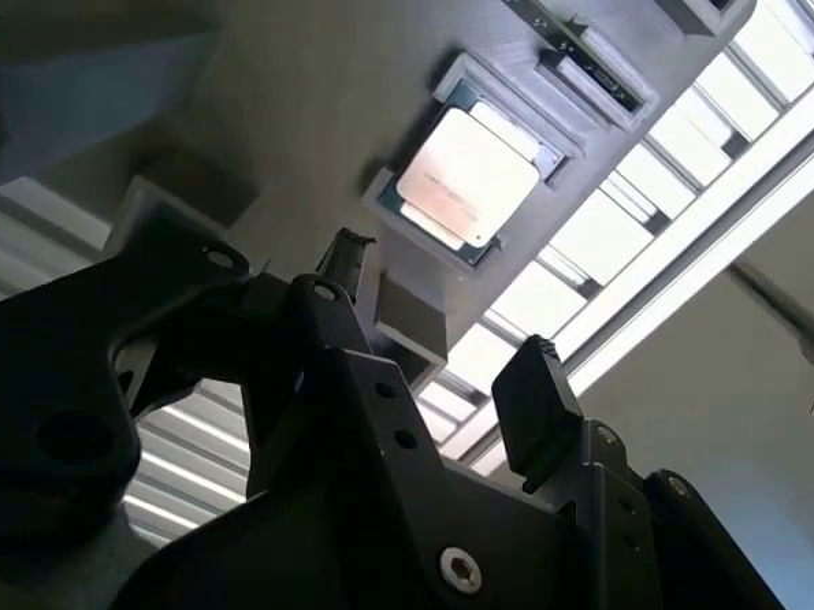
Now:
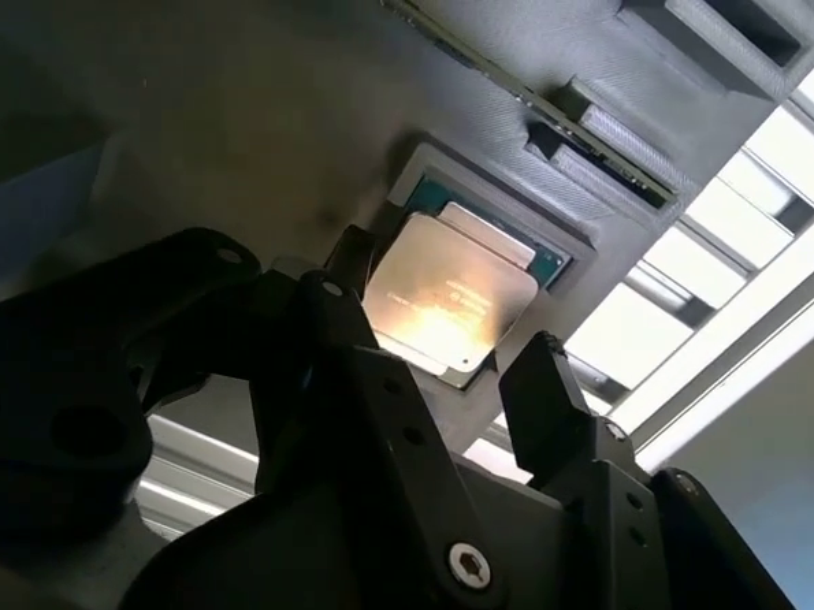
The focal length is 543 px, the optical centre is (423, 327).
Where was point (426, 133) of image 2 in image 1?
[465, 48]
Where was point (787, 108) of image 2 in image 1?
[727, 55]
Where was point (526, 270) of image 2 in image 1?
[531, 162]
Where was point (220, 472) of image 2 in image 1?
hidden
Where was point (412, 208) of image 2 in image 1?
[451, 104]
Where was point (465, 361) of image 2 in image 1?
[478, 237]
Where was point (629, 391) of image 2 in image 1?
[602, 288]
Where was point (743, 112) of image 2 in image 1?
[696, 53]
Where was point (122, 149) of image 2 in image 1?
[227, 42]
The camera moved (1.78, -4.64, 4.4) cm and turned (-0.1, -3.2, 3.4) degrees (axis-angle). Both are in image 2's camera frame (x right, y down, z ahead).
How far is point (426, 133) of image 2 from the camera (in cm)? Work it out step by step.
Match in image 1: (465, 48)
Lens distortion: small
Corrected for the turn = (465, 48) rotated by (0.1, 3.2, -3.4) degrees = (479, 42)
Disparity in y = 42 - 133 = -91 px
Pixels from centre = 42 - 327 = -285 px
Depth = (focal length * move down - pixels from centre * move ahead) / disparity = (543 * (-4.64) - (-285) * 4.4) / (-91) = (-2519.52 - (-1254)) / (-91) = -1265.52 / (-91) = 13.9 cm
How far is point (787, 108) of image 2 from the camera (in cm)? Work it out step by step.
Match in image 1: (727, 55)
Lens distortion: small
Corrected for the turn = (727, 55) rotated by (0.1, 3.2, -3.4) degrees = (751, 26)
Disparity in y = 26 - 108 = -82 px
Pixels from centre = 26 - 327 = -301 px
Depth = (focal length * move down - pixels from centre * move ahead) / disparity = (543 * (-4.64) - (-301) * 4.4) / (-82) = (-2519.52 - (-1324.4)) / (-82) = -1195.12 / (-82) = 14.6 cm
